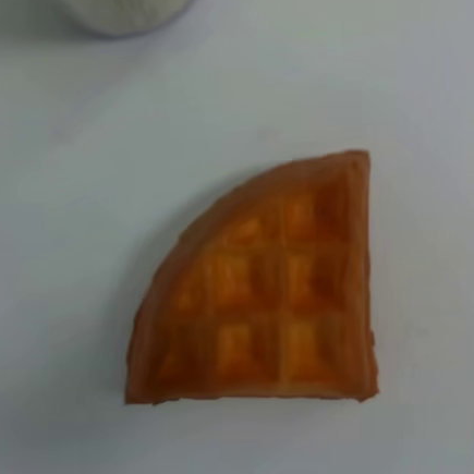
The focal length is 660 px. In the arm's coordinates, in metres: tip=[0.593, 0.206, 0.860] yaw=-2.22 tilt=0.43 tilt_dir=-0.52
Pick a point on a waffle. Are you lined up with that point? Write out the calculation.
Waffle: at (254, 310)
Where the gripper would land: (219, 318)
Gap right in the picture ~ 0.010 m
Gap up in the picture ~ 0.003 m
Picture right, in the arm's axes = (cos(yaw), sin(yaw)) = (cos(-2.22), sin(-2.22)) = (-0.605, -0.797)
Picture up, in the arm's axes = (-sin(yaw), cos(yaw)) = (0.797, -0.605)
Move = gap right * picture right + gap up * picture up = 0.010 * (-0.605, -0.797) + 0.003 * (0.797, -0.605) = (-0.004, -0.010) m
Target = tip + move = (0.593, 0.206) + (-0.004, -0.010) = (0.589, 0.196) m
Length of the move = sqrt((-0.004)**2 + (-0.010)**2) = 0.011 m
Lined up (within 0.02 m)? 0.011 < 0.02, so yes
